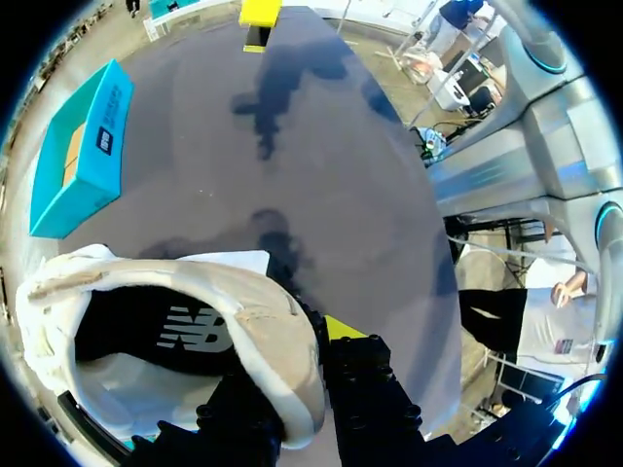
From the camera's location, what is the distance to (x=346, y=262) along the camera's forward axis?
35.2 centimetres

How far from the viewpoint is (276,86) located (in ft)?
1.153

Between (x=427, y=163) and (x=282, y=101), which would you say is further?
(x=427, y=163)

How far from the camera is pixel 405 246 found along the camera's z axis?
375mm

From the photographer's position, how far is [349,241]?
35.5cm

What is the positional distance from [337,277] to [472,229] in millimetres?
1239

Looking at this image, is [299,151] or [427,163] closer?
[299,151]

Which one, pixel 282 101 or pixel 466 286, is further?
pixel 466 286

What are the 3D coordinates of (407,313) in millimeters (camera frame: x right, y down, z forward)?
(200, 154, 369)

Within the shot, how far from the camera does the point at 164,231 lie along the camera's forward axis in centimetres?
30.1

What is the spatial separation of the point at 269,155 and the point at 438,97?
206.5cm

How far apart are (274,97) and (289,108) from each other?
4.5 centimetres

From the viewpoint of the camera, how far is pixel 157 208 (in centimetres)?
30.0

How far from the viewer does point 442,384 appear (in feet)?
1.259

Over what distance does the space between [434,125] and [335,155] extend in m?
1.628

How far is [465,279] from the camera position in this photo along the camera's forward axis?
1319 millimetres

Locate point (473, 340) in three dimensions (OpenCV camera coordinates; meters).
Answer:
(1.601, 0.992, 1.346)

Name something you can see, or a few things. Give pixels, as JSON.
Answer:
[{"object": "shoe", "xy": [195, 293]}, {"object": "dark insole", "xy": [165, 331]}]
